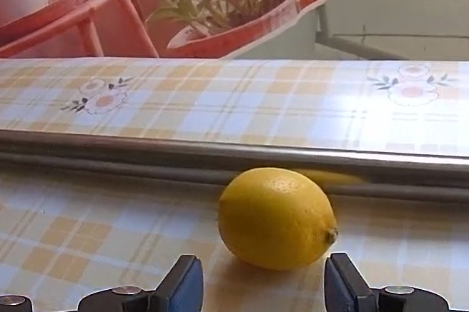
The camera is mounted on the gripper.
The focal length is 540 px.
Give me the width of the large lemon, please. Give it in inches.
2.4 inches
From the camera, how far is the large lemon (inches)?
10.3 inches
